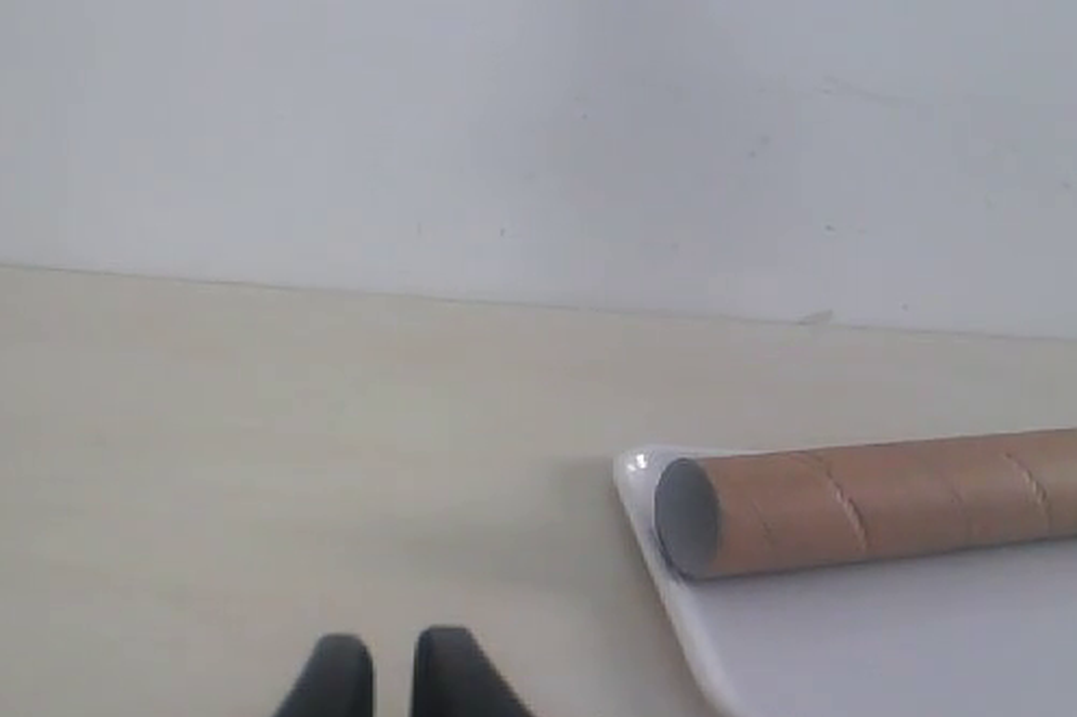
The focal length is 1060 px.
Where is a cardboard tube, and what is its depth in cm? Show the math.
Pixel: (783, 510)
Edges: (870, 446), (878, 559)
Span in the image = √((878 - 870)² + (559 - 446)²) = 113 px
Physical span ≈ 5.0 cm
Depth = focal length · physical span / span in the image = 1060 · 5.0 / 113 = 46.9 cm
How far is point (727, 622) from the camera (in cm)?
43.1
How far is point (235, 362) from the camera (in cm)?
58.3
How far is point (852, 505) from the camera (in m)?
0.451
